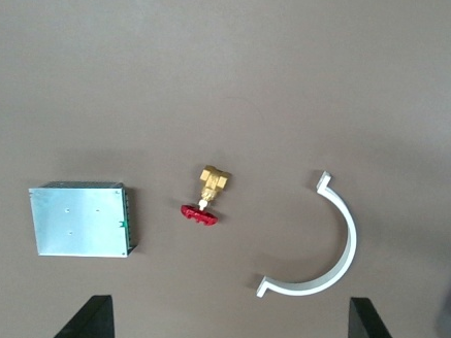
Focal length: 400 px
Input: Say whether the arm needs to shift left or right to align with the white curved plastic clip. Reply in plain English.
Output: Going by the photo, right.
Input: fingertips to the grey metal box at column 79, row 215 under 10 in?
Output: no
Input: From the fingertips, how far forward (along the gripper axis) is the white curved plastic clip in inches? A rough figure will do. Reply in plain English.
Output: 15 in along the approach axis.
